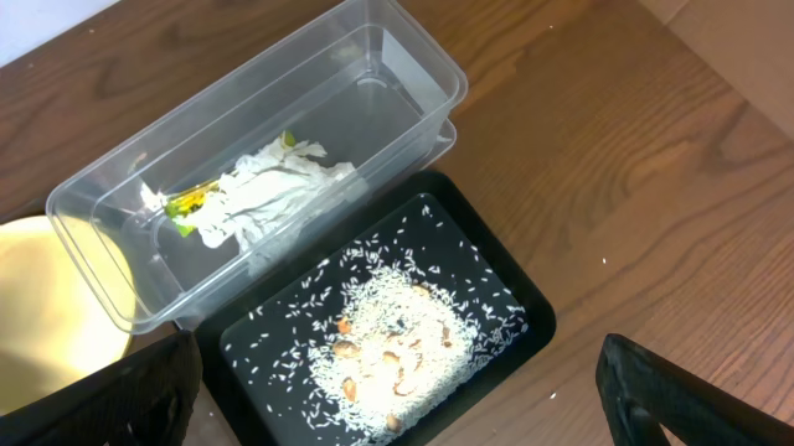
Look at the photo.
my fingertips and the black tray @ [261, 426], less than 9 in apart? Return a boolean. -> false
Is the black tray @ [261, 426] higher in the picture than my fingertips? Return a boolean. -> false
